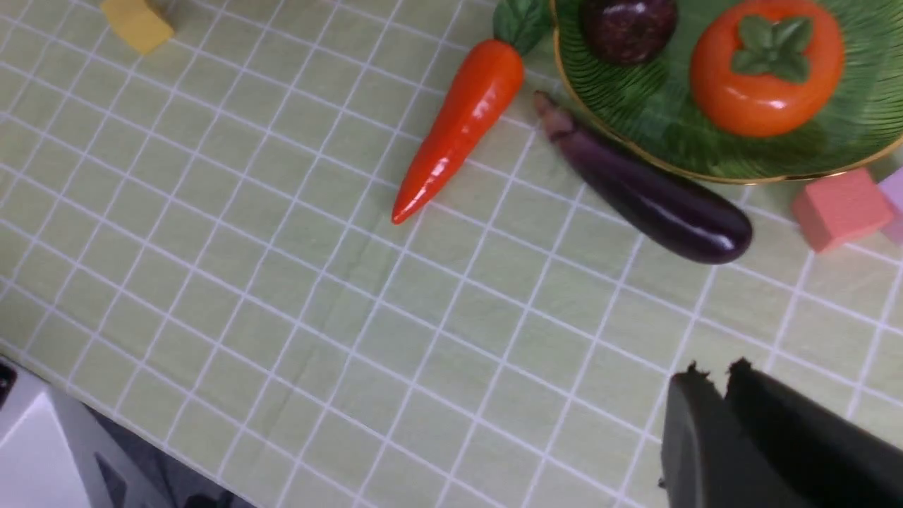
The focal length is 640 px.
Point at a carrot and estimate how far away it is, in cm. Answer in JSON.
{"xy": [487, 82], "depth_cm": 42.4}
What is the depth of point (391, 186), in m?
0.466
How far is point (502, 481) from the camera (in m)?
0.401
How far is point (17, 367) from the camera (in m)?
0.499
